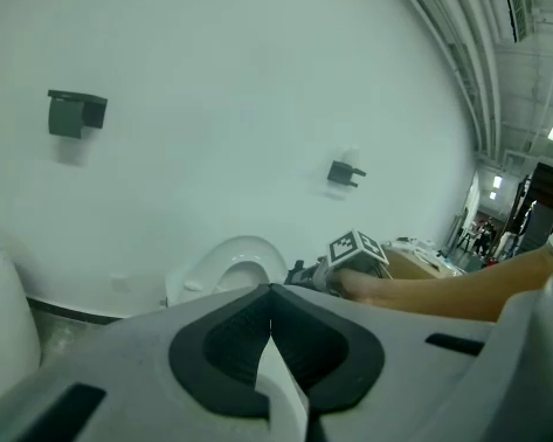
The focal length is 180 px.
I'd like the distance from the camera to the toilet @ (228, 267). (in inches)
~16.9 in

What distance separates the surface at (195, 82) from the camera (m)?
~0.447 m

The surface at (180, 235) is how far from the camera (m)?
~0.663 m

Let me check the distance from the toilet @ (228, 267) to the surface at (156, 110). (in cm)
~54.7 cm

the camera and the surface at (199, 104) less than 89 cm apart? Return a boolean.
True

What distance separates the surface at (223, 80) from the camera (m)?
~0.480 m

